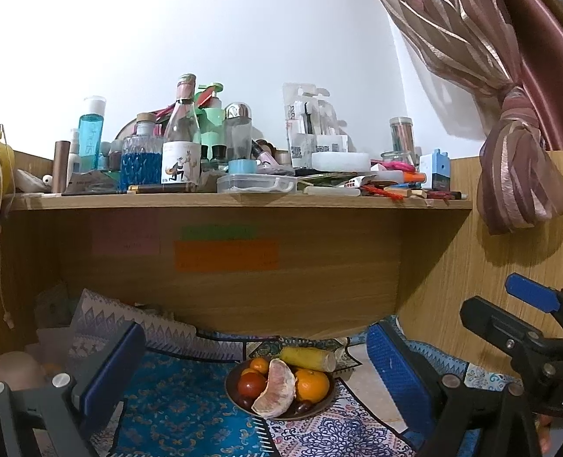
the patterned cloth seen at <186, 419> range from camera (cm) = 31.9
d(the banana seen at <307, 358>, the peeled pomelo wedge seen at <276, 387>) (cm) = 7.3
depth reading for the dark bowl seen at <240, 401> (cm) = 35.8
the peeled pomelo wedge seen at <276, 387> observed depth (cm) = 36.1
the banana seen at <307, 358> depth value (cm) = 40.4
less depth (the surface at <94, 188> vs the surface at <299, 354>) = surface at <94, 188>
